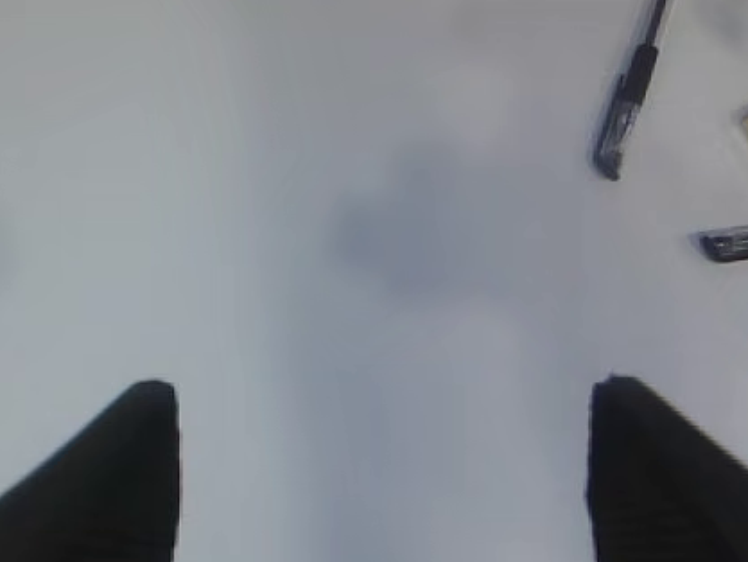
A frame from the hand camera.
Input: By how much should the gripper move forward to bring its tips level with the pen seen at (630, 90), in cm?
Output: 29.2cm from the fingertips.
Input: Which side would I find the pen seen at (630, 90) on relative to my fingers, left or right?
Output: The answer is right.
